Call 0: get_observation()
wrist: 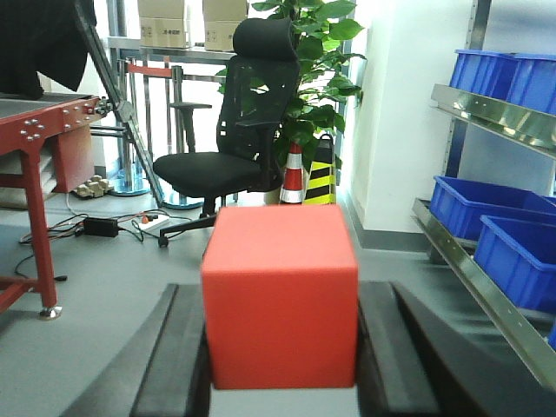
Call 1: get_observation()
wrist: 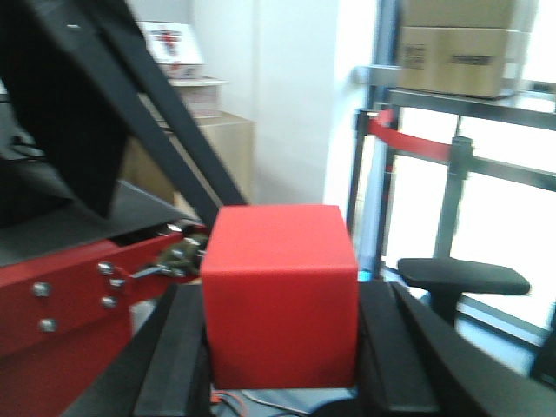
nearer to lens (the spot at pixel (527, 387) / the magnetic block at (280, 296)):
the spot at pixel (527, 387)
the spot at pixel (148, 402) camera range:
7 cm
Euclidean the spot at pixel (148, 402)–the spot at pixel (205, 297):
3 cm
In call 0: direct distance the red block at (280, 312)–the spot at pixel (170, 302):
3 cm
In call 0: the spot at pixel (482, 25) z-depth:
190 cm
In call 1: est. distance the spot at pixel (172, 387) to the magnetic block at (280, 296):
3 cm
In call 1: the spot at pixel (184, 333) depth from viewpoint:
9 cm
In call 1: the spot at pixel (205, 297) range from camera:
10 cm
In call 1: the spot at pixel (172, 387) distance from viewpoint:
8 cm
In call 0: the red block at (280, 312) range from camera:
9 cm
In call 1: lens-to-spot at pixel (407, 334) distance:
9 cm
